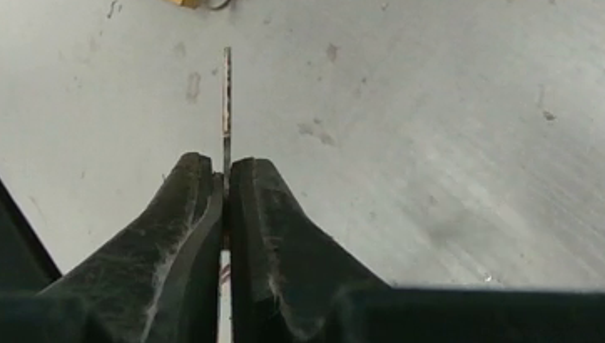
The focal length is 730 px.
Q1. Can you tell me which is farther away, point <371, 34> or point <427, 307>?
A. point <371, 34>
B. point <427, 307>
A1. A

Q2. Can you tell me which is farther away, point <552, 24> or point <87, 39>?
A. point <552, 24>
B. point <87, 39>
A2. B

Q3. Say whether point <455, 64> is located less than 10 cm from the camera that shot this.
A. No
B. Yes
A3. A

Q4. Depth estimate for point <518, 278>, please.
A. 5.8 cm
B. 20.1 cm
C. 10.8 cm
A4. B

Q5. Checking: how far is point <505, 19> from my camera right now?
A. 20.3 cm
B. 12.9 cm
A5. A

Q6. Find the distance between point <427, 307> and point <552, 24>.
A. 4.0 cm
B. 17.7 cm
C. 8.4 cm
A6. B

